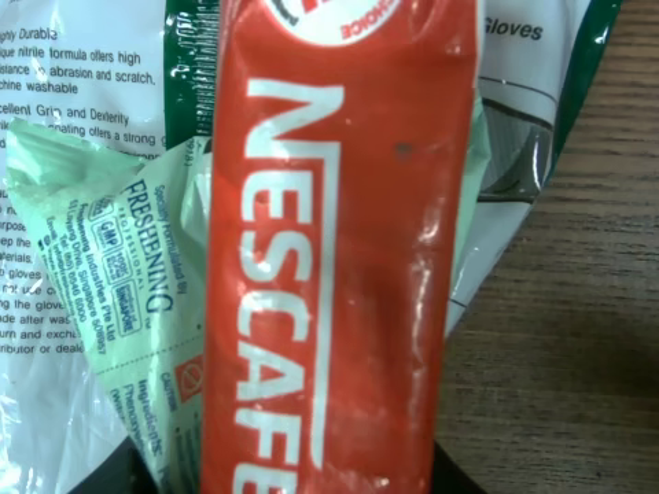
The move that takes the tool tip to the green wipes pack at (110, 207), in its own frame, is 0.028 meters left, 0.045 meters up and 0.001 meters forward.
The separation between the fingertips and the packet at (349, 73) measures 0.070 meters.
